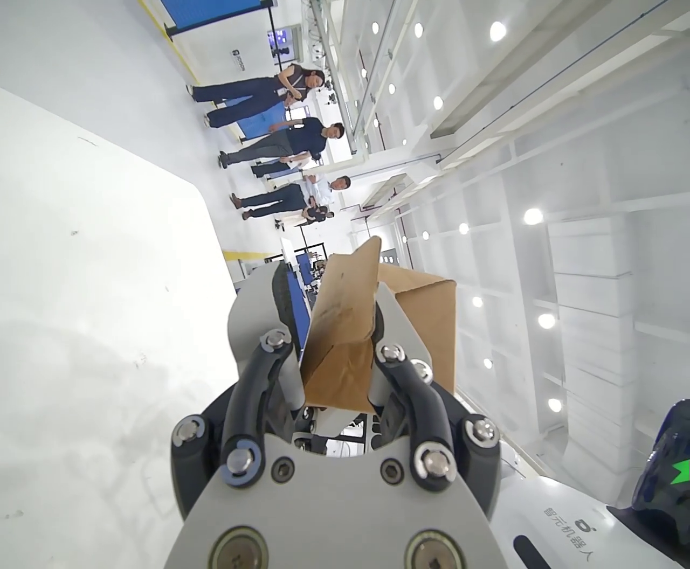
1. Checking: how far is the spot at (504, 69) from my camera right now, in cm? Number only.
280.2
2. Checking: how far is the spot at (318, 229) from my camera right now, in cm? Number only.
676.0
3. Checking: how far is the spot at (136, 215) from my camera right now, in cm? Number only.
38.2
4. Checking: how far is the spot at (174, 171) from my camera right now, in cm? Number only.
200.0
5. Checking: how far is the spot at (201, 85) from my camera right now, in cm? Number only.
329.8
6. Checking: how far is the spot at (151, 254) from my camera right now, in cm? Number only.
39.7
